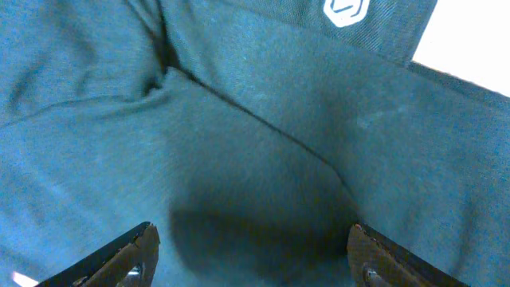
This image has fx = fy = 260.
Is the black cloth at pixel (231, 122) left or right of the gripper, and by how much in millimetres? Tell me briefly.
Should be 9 mm to the left.

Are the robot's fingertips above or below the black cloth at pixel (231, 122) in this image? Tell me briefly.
The robot's fingertips appear below the black cloth at pixel (231, 122) in the image.

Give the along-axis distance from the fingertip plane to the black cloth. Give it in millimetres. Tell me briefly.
34 mm in the pointing direction.

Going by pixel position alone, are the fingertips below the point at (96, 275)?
No.

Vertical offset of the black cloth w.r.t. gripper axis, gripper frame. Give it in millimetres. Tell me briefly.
A correction of 32 mm up.

